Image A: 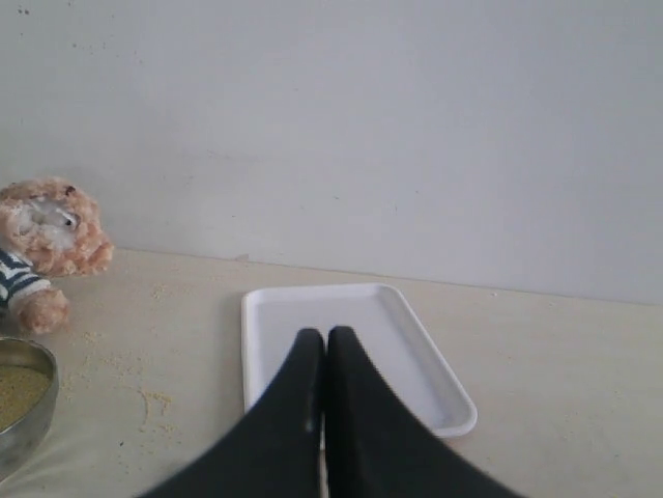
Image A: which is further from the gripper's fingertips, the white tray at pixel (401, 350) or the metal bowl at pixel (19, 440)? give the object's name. white tray
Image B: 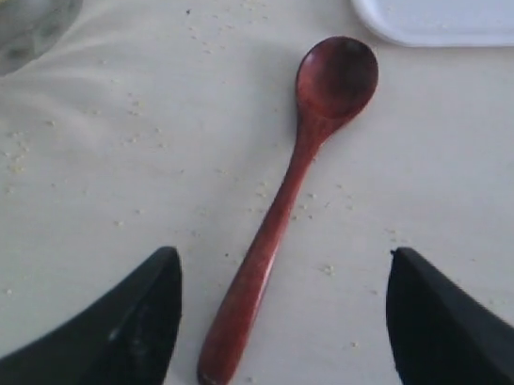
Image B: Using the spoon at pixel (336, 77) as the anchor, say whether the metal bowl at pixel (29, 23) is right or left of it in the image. left
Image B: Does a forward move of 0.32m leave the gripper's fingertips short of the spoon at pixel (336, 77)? No
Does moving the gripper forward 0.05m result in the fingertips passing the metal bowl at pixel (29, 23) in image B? No
